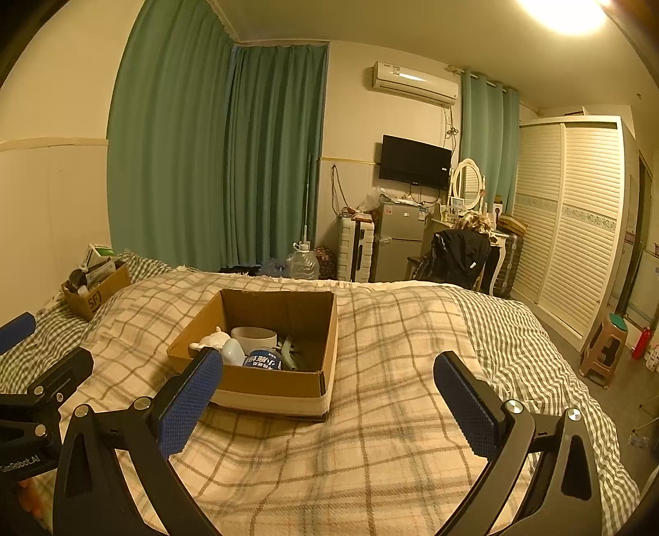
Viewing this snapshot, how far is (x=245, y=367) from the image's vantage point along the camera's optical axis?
0.886ft

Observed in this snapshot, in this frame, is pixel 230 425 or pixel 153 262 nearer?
pixel 230 425

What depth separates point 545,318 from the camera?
70.52 inches

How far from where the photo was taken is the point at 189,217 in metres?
1.607

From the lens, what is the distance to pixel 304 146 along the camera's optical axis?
7.270 ft

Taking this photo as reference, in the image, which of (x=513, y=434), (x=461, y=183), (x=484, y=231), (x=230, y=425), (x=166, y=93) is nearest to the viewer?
(x=513, y=434)

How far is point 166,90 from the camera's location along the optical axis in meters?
0.934

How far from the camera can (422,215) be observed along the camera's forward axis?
207.0 cm

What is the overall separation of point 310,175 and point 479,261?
169.9 cm

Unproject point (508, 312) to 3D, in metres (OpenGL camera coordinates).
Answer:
(0.478, -0.095, -0.551)

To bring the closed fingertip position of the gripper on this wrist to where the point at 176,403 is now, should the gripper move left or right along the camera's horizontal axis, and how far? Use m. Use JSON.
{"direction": "left", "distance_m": 0.053}

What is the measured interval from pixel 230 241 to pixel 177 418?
2.534 metres

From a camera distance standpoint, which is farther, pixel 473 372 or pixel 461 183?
pixel 461 183

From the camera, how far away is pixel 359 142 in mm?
2169

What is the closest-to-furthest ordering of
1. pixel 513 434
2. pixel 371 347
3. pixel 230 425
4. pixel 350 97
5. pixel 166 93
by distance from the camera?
1. pixel 513 434
2. pixel 230 425
3. pixel 371 347
4. pixel 166 93
5. pixel 350 97

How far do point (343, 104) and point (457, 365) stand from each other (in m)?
2.584

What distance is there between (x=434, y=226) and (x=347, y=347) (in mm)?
2112

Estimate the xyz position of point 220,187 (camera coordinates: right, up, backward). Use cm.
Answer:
(-103.9, 85.5, -218.0)

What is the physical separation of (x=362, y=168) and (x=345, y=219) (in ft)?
2.108

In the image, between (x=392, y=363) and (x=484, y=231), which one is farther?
(x=484, y=231)

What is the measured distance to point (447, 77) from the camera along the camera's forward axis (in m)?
1.898

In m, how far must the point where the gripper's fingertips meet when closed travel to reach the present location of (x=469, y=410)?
0.076

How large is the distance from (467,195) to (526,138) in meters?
1.157

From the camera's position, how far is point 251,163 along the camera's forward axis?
2203 millimetres

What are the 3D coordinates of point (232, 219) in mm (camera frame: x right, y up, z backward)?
(-955, 558, -2344)

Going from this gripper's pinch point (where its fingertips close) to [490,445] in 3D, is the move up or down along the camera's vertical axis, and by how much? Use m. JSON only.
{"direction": "down", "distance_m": 0.019}

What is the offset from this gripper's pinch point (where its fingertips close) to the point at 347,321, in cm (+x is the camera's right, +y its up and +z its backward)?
(3.6, -5.3, -36.6)
